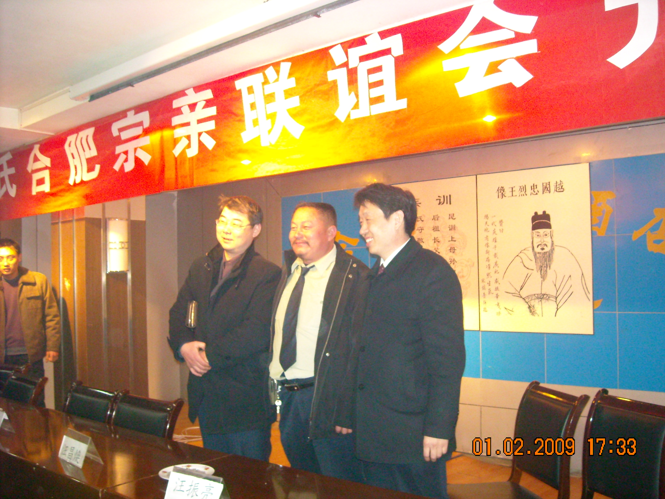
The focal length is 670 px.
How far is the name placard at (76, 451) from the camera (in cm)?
239.4
